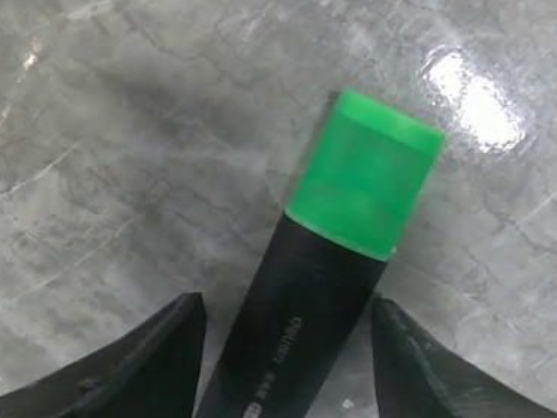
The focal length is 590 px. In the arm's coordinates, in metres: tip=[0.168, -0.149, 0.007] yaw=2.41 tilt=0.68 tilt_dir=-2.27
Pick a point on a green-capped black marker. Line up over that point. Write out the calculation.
Green-capped black marker: pixel (309, 328)
Spot straight below the gripper: (287, 311)
Error right in the picture: about 0.006 m
Error up in the picture: about 0.001 m
Picture right, in the arm's axes = (cos(yaw), sin(yaw)) = (cos(2.41), sin(2.41)) = (-0.744, 0.668)
Picture up, in the arm's axes = (-sin(yaw), cos(yaw)) = (-0.668, -0.744)
Move = error right * picture right + error up * picture up = 0.006 * (-0.744, 0.668) + 0.001 * (-0.668, -0.744) = (-0.005, 0.003) m
New position = tip + move = (0.168, -0.149) + (-0.005, 0.003) = (0.163, -0.146) m
Length of the move = sqrt((-0.005)^2 + 0.003^2) = 0.006 m
Lined up before the move (within 0.02 m)? 0.006 < 0.02, so yes
